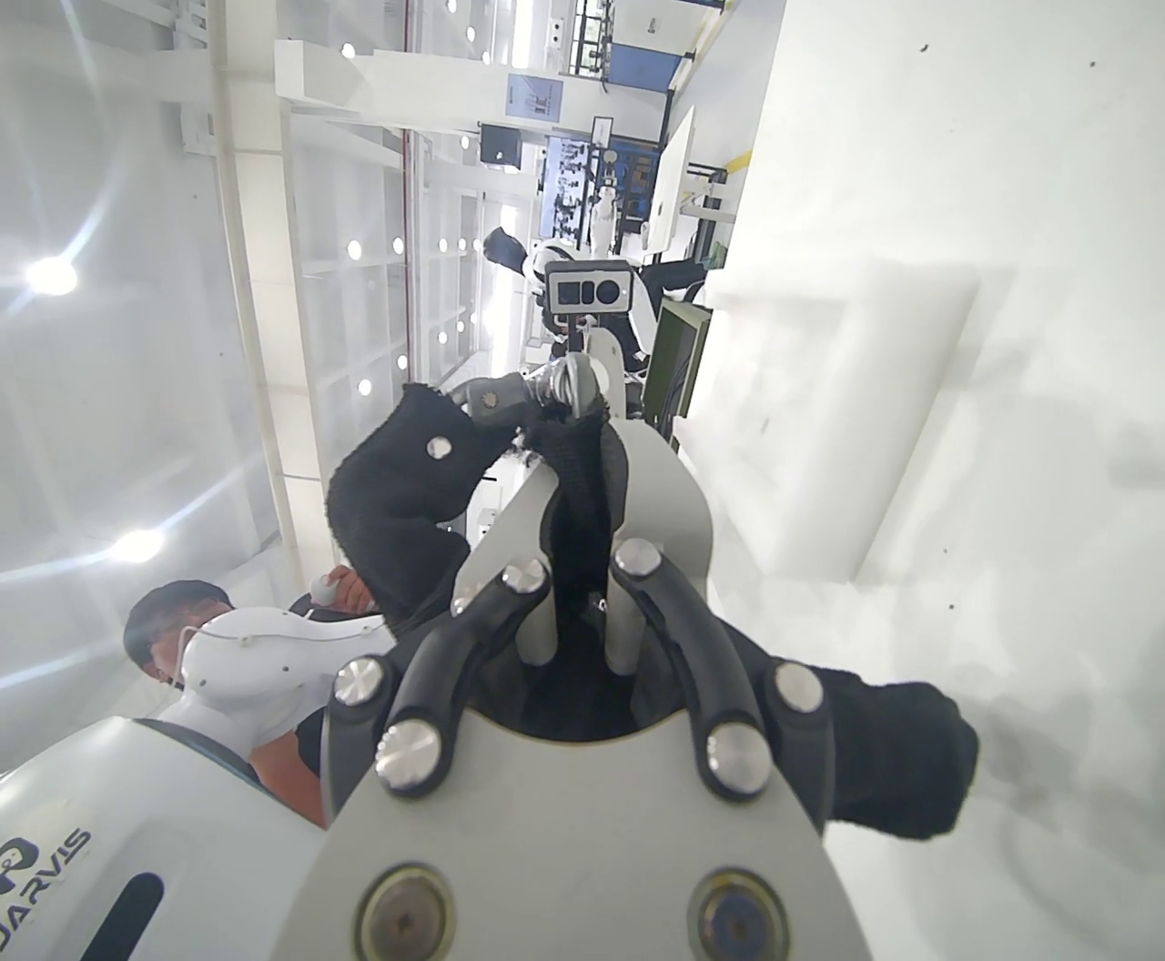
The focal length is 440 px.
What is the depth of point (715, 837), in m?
0.05
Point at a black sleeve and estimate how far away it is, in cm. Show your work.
Location: (390, 495)
Edge pixels: (370, 593), (446, 396)
Span in pixels = sqrt((446 - 370)**2 + (593 - 396)**2) = 211 px
Actual span ~ 5.4 cm
Distance from the camera = focal length * actual span / span in pixels = 440 * 5.4 / 211 = 11.3 cm
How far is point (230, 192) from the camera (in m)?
3.84
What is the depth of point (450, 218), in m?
5.76
